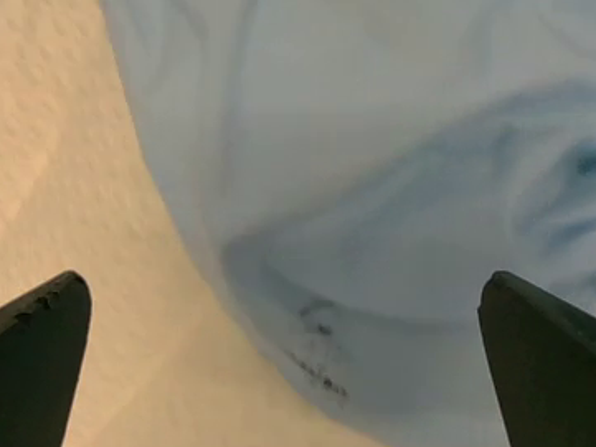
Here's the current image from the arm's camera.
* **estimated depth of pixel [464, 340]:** 9.9 inches
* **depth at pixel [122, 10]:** 11.3 inches
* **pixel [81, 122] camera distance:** 12.7 inches
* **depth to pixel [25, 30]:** 12.7 inches
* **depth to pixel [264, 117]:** 10.2 inches
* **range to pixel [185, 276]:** 12.3 inches
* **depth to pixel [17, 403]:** 4.3 inches
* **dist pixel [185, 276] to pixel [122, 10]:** 5.0 inches
